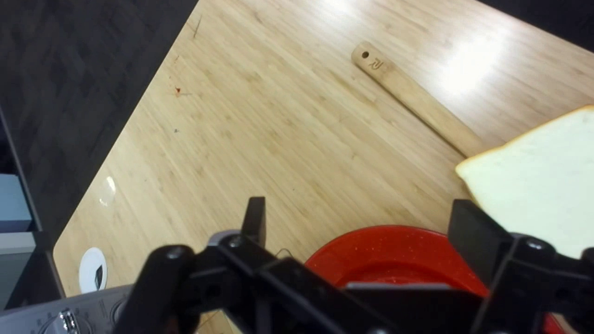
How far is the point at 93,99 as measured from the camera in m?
2.311

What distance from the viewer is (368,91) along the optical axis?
14.49 inches

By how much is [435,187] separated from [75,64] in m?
2.945

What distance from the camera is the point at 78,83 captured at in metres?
2.474

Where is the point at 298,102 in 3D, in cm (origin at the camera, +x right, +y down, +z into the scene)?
(0.1, -8.0, 41.6)

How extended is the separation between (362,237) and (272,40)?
0.285m

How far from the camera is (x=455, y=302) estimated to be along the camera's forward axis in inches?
3.58

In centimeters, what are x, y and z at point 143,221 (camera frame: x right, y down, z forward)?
(-24.7, 8.6, 54.5)

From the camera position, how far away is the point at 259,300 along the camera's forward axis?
0.096m

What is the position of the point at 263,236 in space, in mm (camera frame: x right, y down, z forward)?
(-14, 27, 136)

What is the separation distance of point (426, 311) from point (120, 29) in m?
2.636

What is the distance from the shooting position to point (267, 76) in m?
0.450

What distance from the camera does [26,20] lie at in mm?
3207

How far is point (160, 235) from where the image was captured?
51.7cm

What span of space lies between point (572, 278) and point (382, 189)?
233mm

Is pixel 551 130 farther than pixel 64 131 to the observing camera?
No

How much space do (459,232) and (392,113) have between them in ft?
0.710

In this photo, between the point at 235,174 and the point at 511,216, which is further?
the point at 235,174

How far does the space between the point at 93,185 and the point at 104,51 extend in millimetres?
2086

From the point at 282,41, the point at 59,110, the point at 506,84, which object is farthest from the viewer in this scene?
the point at 59,110

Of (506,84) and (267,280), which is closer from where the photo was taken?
(267,280)

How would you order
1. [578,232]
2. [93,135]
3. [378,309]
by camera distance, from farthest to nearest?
[93,135] → [578,232] → [378,309]

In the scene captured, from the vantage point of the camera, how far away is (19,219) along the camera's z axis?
257.5 cm
